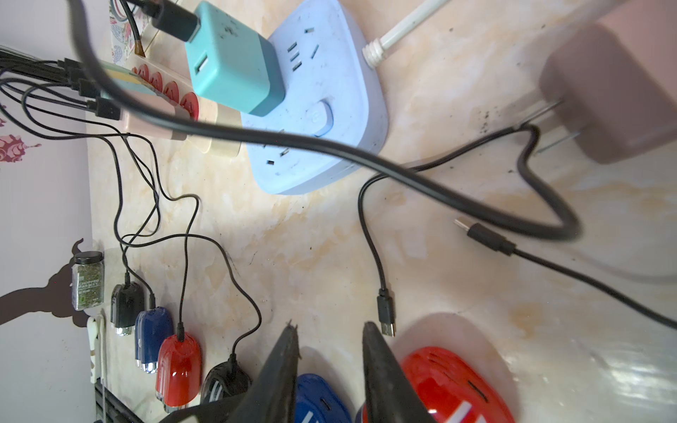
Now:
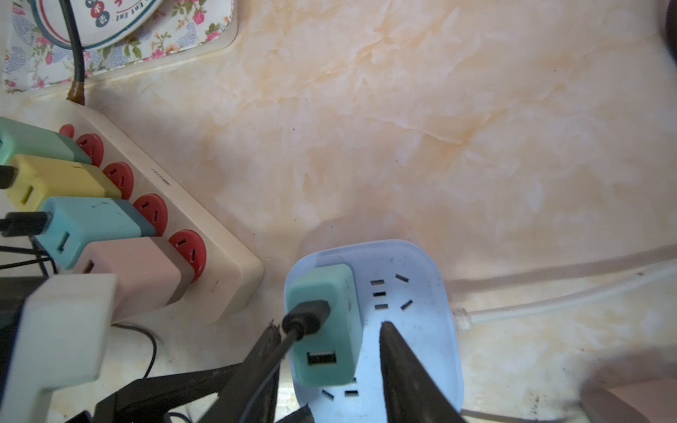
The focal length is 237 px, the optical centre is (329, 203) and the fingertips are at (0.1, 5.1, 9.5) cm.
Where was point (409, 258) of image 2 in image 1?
[312, 7]
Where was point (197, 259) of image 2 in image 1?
[193, 109]
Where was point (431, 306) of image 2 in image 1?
[332, 38]
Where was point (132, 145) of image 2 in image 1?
[166, 68]
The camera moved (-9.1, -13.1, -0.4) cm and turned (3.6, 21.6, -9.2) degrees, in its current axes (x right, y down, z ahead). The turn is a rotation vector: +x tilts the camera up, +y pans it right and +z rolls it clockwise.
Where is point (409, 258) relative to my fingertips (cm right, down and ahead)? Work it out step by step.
Match in image 1: (312, 7)
Lens distortion: small
Corrected for the turn = (312, 7) rotated by (-3.6, -21.6, 9.2) degrees = (252, 10)
Shift in y = 10 − 258 = -248 px
Pixels from centre = 10 − 203 = -193 px
Depth = (focal length × move down − pixels from centre × move ahead) / shift = (237 × (-13.1) − (-193) × (-0.4)) / (-248) = (-3104.7 − 77.2) / (-248) = -3181.9 / (-248) = 12.8 cm
Right of the camera ≈ 4.3 cm
Down from the camera ≈ 2.8 cm
From the fingertips = (right, down, depth) − fingertips = (4.3, 2.8, 12.8) − (0.1, 5.1, 9.5) = (4.2, -2.3, 3.3) cm
Between the fingers? no
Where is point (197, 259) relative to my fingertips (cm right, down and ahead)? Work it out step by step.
Match in image 1: (193, 109)
Lens distortion: small
Corrected for the turn = (193, 109) rotated by (-3.6, -21.6, 9.2) degrees = (66, 60)
Shift in y = 60 − 259 = -199 px
Pixels from centre = 60 − 203 = -143 px
Depth = (focal length × move down − pixels from centre × move ahead) / shift = (237 × (-13.1) − (-143) × (-0.4)) / (-199) = (-3104.7 − 57.2) / (-199) = -3161.9 / (-199) = 15.9 cm
Right of the camera ≈ -8.9 cm
Down from the camera ≈ 3.5 cm
From the fingertips = (right, down, depth) − fingertips = (-8.9, 3.5, 15.9) − (0.1, 5.1, 9.5) = (-9.0, -1.6, 6.4) cm
Between the fingers? no
